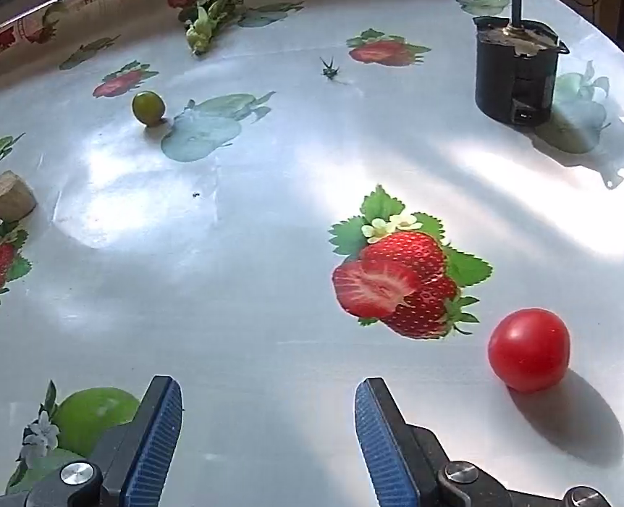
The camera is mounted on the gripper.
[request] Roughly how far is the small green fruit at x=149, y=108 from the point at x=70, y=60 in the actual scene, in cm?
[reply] Roughly 33.7 centimeters.
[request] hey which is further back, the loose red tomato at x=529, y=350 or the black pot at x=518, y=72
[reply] The black pot sits farther back.
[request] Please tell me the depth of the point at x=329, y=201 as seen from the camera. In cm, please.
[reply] It's about 24.5 centimeters away.
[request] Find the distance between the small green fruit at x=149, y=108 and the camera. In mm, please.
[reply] Close to 319 millimeters.
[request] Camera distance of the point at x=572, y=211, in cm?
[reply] I'd estimate 21.8 centimeters.
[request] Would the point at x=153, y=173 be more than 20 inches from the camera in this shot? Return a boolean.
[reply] false
